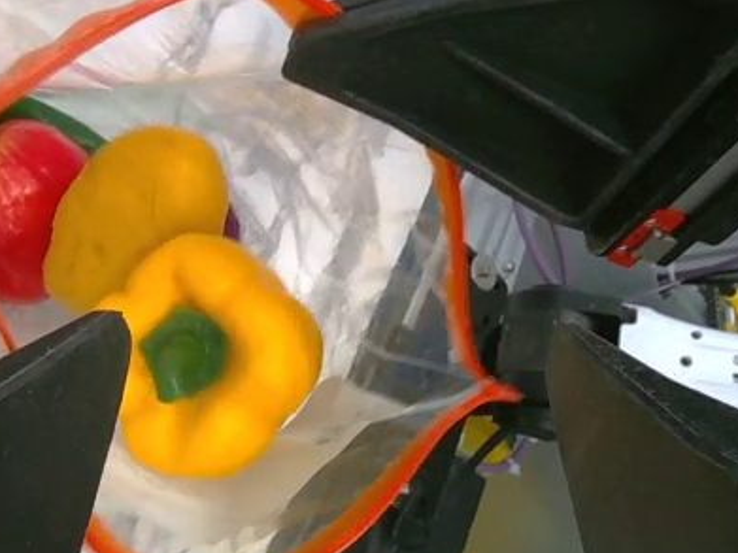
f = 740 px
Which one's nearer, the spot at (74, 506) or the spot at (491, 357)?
The spot at (74, 506).

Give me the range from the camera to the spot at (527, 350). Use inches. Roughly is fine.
17 inches.

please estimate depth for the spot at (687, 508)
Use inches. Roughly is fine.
3 inches.

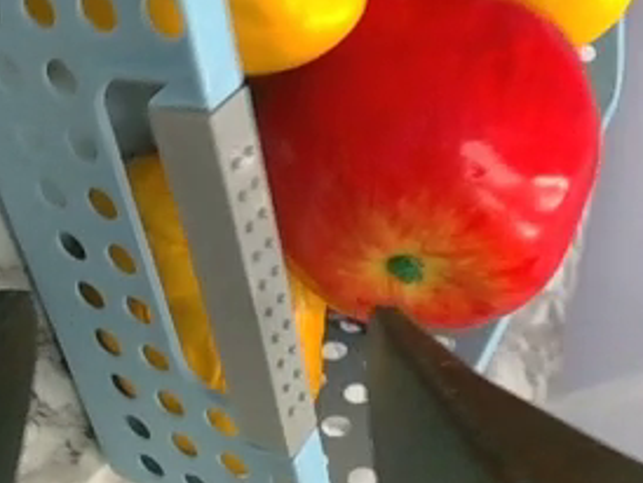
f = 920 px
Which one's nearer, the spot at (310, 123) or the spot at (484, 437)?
The spot at (484, 437).

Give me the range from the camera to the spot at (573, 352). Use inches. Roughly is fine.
32 inches.

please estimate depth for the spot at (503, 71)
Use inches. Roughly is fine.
7 inches.

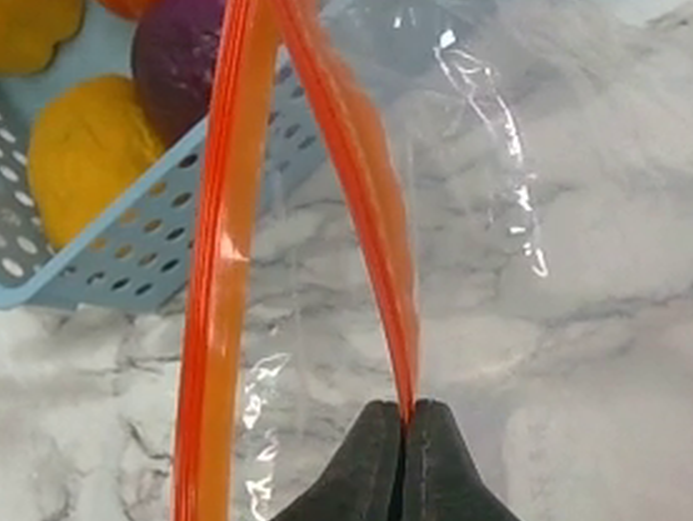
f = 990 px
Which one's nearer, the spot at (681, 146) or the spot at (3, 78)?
The spot at (681, 146).

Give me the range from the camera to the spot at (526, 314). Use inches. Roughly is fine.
14 inches.

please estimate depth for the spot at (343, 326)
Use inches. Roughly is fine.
15 inches.

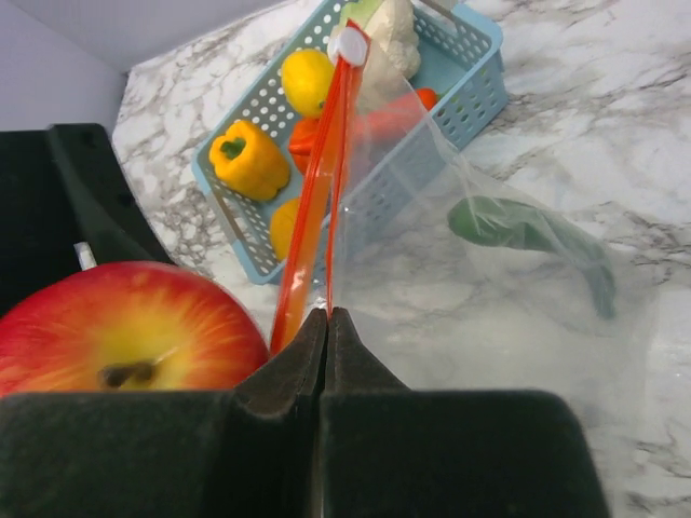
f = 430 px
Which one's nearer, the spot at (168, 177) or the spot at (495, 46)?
The spot at (495, 46).

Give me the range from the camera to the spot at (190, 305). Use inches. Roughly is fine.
4 inches.

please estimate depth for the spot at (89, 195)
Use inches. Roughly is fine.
7 inches.

